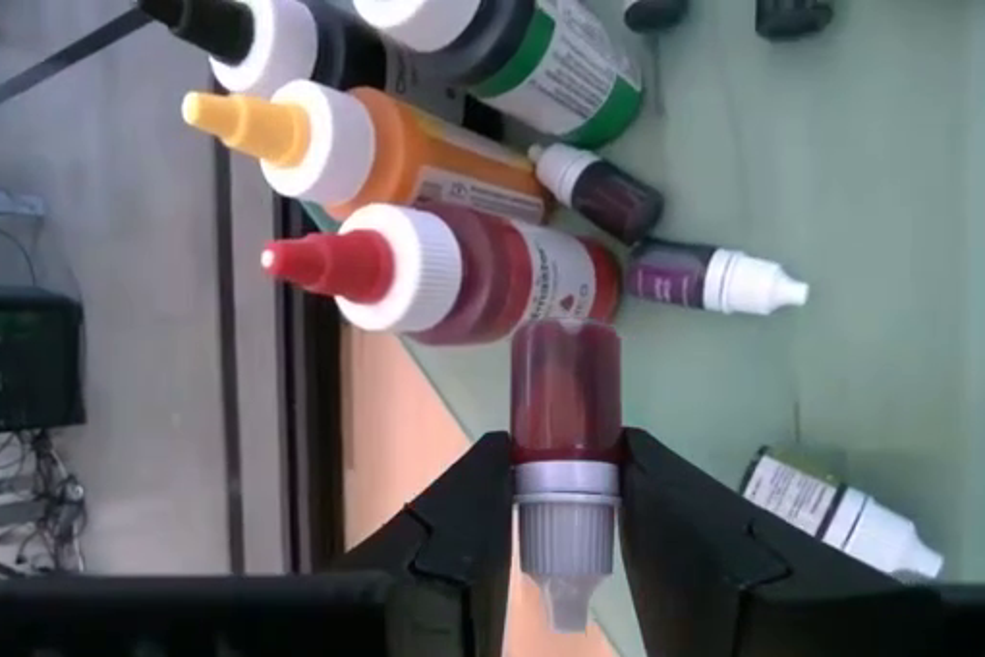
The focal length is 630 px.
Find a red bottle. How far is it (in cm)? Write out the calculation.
Position in the image: (441, 271)
Endpoints: (440, 203), (440, 342)
Size in pixels = 342 - 203 = 139 px
Physical size ≈ 3.2 cm
Distance = focal length · physical size / size in pixels = 630 · 3.2 / 139 = 14.5 cm
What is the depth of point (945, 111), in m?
0.154
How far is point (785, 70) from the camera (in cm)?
17.4
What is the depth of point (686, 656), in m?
0.074
